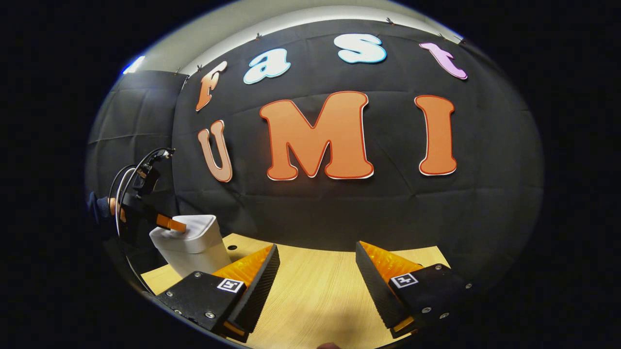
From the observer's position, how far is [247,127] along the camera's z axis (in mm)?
539

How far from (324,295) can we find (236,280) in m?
0.444

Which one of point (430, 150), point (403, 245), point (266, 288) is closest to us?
point (266, 288)

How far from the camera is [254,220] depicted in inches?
26.30

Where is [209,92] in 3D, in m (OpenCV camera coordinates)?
(-0.562, -0.549, 0.585)

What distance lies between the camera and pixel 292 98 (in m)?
0.455

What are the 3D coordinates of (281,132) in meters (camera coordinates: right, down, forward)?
(-0.100, -0.178, 0.489)

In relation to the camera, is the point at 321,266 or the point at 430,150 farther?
the point at 321,266

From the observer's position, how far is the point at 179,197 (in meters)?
0.840

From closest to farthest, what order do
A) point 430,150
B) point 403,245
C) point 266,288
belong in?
point 266,288 < point 430,150 < point 403,245

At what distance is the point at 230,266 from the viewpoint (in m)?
0.093

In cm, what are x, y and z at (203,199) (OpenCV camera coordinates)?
(-64.5, 13.6, 75.2)

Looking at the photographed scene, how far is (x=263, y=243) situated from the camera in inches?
26.96

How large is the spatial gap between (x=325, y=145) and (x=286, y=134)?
138 mm

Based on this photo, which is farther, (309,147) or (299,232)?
(299,232)

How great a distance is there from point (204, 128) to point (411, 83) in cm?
93.4

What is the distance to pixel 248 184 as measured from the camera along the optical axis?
23.90 inches

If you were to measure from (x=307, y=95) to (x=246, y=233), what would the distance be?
2.562ft

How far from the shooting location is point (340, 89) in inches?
15.89

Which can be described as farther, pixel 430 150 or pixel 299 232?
pixel 299 232

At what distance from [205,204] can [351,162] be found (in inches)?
33.30

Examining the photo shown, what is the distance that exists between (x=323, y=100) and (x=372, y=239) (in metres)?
0.590

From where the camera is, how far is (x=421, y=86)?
313 mm
